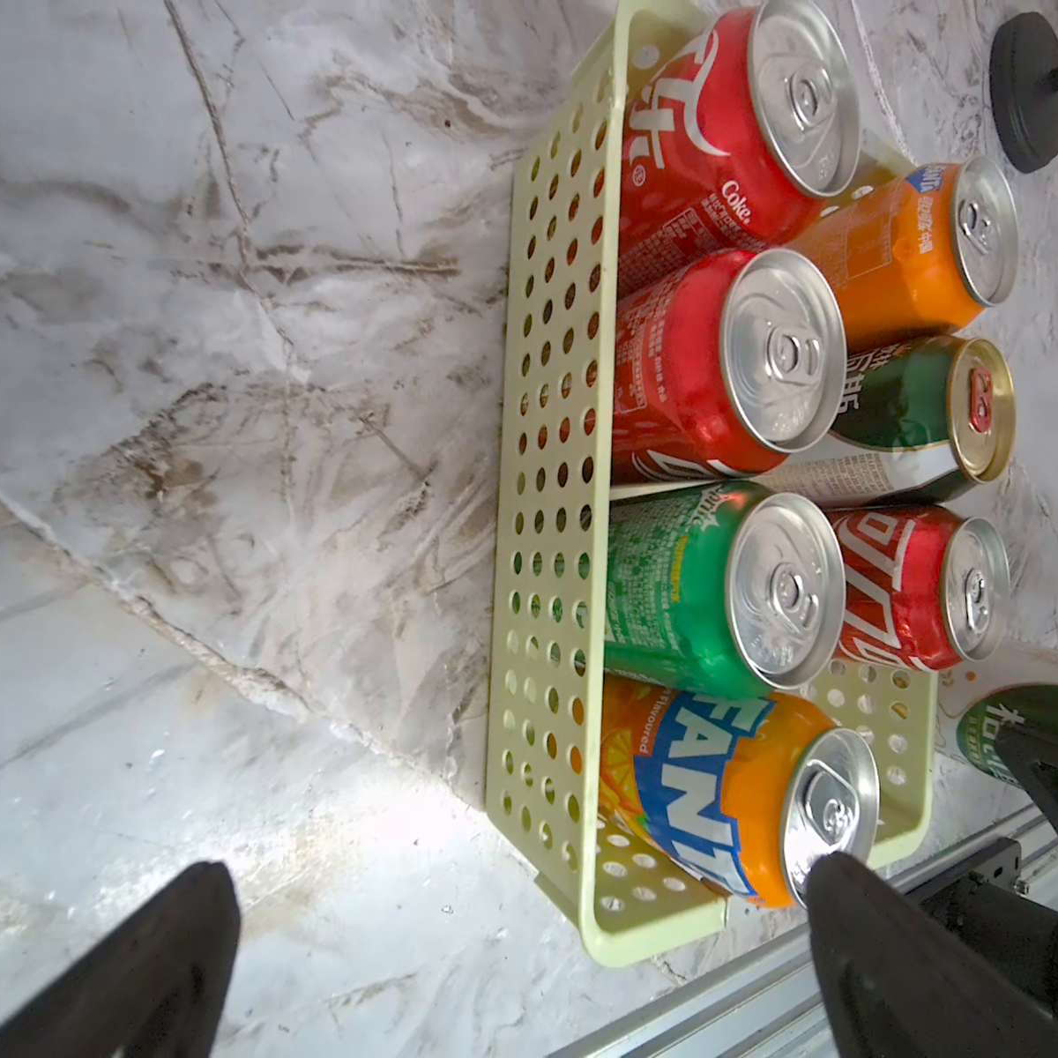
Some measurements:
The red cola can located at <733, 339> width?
~7.1 cm
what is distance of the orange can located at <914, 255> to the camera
~22.4 cm
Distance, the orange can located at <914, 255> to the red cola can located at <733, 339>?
~11.7 cm
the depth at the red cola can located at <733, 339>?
~16.7 cm
